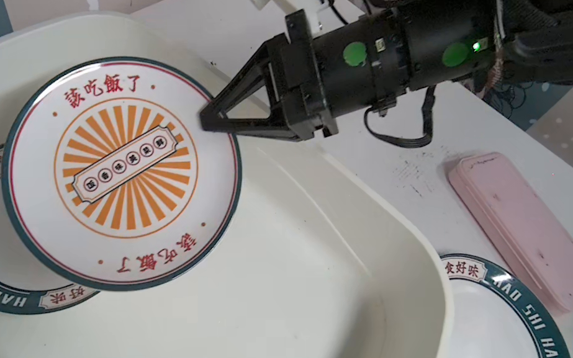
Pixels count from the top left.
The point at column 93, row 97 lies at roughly 13.5 inches from the camera.
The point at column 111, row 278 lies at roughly 11.1 inches from the camera.
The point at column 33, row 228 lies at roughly 11.0 inches from the camera.
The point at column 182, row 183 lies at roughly 13.6 inches from the camera.
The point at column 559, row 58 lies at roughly 10.4 inches from the camera.
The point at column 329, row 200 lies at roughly 17.1 inches from the camera.
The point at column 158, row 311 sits 14.3 inches from the camera.
